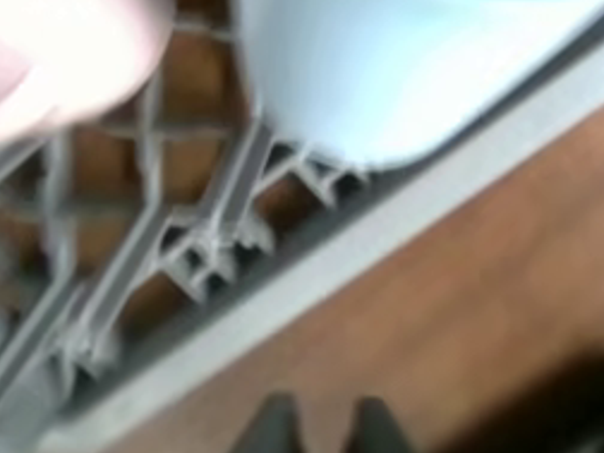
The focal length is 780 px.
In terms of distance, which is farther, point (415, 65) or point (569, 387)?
point (569, 387)

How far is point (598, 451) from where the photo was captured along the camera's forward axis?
1.064 feet

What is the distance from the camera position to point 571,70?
0.828ft

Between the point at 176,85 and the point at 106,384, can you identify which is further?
the point at 106,384

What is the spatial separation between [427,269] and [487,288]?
2.6 cm

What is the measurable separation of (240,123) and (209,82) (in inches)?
0.74

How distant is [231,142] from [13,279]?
0.364 ft

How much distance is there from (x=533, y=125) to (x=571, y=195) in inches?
2.09

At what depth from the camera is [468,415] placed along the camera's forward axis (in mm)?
357

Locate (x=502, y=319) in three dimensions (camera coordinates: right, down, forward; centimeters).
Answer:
(8.5, 3.9, 33.2)

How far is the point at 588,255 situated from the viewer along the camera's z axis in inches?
12.37

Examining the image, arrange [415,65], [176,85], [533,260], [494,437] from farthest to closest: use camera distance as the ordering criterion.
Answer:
[494,437] > [533,260] > [176,85] > [415,65]

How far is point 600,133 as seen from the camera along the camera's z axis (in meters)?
0.290

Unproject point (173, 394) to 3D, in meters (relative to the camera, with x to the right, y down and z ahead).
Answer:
(-0.052, 0.068, 0.327)

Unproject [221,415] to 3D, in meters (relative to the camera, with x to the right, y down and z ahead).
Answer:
(-0.036, 0.086, 0.369)

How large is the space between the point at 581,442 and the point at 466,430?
0.166ft

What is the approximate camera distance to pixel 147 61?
21.3 centimetres

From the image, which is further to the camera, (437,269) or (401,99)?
(437,269)

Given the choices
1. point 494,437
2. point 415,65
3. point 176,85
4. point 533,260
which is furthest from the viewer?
point 494,437

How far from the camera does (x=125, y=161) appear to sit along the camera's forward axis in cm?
30.0

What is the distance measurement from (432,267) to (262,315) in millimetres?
73

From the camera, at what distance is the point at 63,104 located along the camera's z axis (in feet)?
0.609

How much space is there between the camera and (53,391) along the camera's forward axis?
0.346 meters
